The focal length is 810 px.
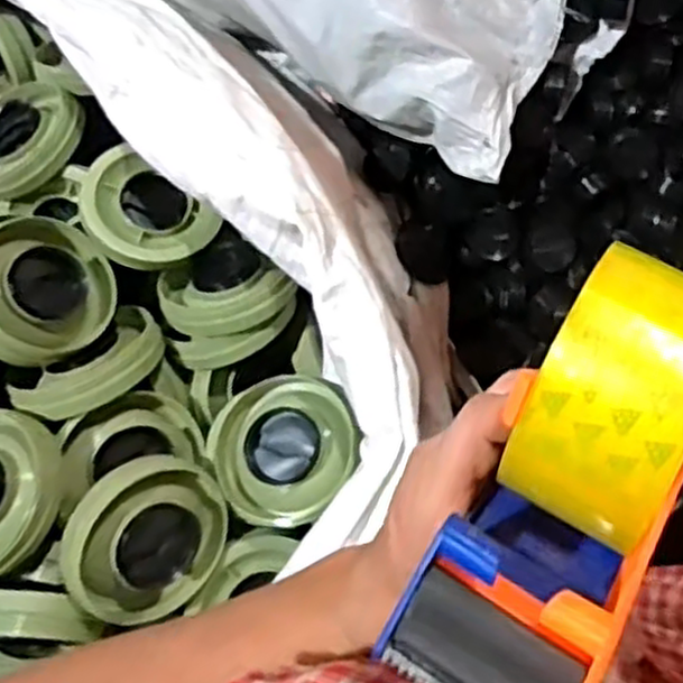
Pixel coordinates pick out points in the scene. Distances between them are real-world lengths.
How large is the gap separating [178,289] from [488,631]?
683mm

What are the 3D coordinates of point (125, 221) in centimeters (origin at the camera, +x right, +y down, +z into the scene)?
(-20.7, -12.6, 85.0)

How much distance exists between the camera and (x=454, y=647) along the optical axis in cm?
24.4

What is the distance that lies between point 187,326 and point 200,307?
0.069 ft

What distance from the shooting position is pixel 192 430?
86.9 centimetres

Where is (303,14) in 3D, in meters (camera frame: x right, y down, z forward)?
(-0.045, -0.382, 0.915)

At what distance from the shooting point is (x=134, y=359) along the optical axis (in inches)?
32.26

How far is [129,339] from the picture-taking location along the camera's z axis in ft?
2.74

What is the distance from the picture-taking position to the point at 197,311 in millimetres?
842

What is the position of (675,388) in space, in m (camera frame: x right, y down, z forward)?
(0.103, 0.015, 0.243)

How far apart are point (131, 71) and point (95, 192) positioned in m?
0.12

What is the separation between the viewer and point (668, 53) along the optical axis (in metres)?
0.98

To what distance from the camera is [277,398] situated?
837 millimetres

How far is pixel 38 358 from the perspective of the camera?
2.666 feet

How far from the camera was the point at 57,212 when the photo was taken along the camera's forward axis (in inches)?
37.16

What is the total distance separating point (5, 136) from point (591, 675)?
2.812 feet

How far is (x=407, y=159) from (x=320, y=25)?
220 mm
